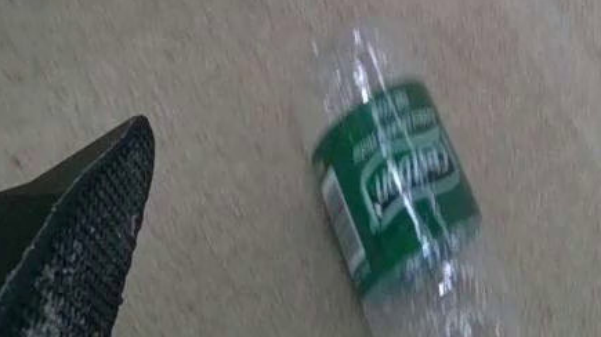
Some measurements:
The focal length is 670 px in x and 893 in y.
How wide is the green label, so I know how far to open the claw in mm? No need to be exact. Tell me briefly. Just about 55mm.
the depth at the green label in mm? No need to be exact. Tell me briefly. Its depth is about 263mm.
